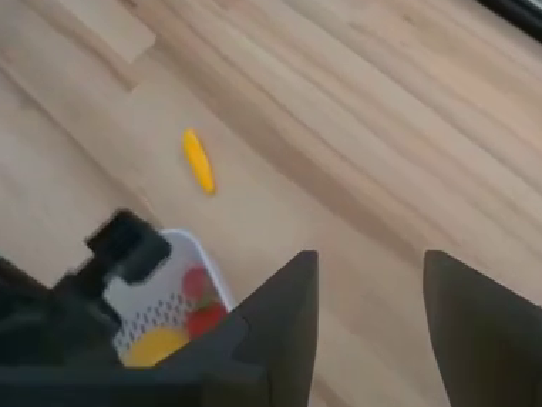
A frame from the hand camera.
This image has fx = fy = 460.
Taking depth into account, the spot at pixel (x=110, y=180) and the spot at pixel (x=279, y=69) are 7.9 inches apart.
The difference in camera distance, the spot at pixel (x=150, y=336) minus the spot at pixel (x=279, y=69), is -3.5 inches.
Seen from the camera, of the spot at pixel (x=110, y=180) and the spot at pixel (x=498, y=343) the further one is the spot at pixel (x=110, y=180).
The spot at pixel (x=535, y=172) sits 15.7 inches from the camera.
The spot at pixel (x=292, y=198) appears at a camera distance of 17.0 inches.
